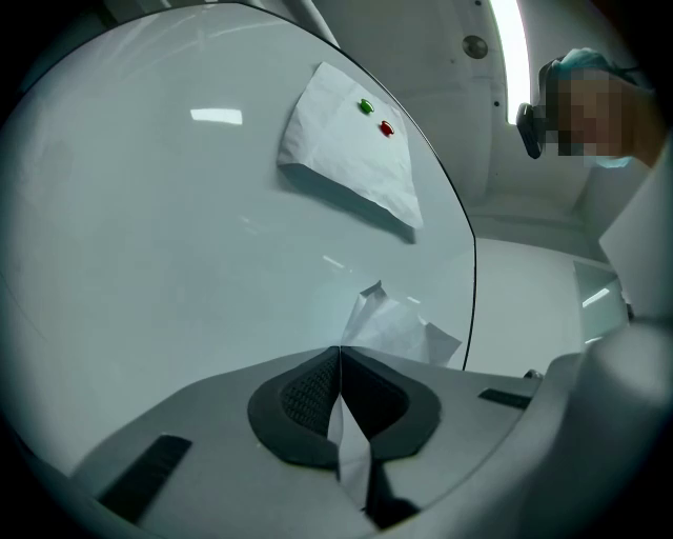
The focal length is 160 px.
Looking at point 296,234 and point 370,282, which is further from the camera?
point 370,282

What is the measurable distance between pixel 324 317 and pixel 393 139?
0.307 metres

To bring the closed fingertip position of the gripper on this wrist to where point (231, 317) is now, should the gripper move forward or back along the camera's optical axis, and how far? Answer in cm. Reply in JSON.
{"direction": "back", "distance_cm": 2.4}

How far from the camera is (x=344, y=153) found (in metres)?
0.143

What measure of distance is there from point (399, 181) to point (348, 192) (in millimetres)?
105

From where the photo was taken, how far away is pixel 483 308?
1032 mm

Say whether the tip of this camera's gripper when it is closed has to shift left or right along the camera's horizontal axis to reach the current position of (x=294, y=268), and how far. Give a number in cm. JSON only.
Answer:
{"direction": "left", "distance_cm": 4.0}

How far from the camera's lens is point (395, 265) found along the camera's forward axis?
184 mm

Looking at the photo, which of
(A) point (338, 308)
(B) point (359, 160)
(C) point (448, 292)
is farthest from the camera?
(C) point (448, 292)

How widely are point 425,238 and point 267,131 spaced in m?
0.256

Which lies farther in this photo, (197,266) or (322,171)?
(322,171)

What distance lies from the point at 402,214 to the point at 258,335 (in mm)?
199

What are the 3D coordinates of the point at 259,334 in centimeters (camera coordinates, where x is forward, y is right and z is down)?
(9.5, -5.2, 4.3)

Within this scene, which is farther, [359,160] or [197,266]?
[359,160]

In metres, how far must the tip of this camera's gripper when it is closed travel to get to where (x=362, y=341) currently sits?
0.027

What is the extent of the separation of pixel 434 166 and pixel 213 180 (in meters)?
0.485

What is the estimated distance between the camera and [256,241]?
0.327ft

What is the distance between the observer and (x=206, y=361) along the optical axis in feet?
0.239

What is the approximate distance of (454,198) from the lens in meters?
0.423

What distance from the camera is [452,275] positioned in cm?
31.4

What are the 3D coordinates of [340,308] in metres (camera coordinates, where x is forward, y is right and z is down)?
(0.133, 0.002, 0.034)

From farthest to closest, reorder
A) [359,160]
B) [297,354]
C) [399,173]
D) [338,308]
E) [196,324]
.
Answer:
1. [399,173]
2. [359,160]
3. [338,308]
4. [297,354]
5. [196,324]

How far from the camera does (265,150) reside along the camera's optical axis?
0.105 metres

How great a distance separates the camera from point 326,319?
0.125 meters

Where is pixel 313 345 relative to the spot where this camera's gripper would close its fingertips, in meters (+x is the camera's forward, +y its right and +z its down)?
(0.006, -0.027, 0.007)

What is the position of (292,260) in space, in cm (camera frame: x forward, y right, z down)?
(11.4, -3.3, -0.6)

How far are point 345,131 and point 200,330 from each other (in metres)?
0.234
